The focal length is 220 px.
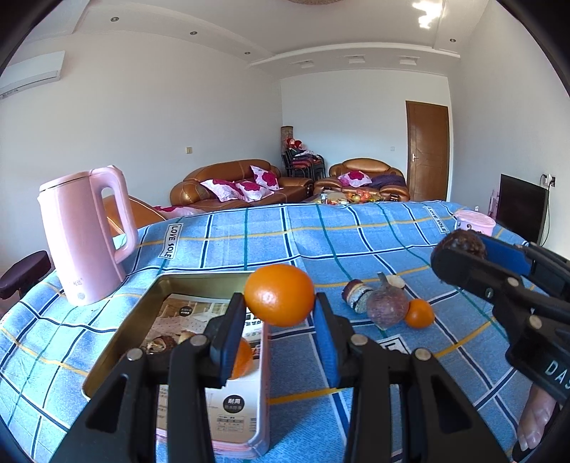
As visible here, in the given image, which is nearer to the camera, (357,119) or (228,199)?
(228,199)

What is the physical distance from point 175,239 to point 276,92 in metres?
4.67

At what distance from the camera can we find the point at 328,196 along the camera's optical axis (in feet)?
7.16

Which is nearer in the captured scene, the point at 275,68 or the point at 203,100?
the point at 203,100

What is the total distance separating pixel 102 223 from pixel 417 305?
0.47 meters

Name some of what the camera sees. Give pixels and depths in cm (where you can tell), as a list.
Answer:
- open metal tin (143, 310): 21.0 cm
- pink kettle (86, 235)
- purple fruit (387, 307): 19.7 cm

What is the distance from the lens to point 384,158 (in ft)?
11.68

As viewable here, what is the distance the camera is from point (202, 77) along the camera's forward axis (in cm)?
227.1

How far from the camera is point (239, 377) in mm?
169

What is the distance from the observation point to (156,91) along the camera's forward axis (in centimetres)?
178.3

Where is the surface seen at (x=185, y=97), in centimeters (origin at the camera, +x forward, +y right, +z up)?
(216.7, -120.5, 189.1)

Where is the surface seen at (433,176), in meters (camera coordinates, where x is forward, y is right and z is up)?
(3.268, 2.957, 1.283)

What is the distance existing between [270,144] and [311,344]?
423.5 cm

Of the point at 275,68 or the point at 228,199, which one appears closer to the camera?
the point at 228,199

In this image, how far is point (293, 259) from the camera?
1.179 feet

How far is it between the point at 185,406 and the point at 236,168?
10.249 feet

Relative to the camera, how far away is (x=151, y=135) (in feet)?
6.33

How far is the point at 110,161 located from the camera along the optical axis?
5.171 feet
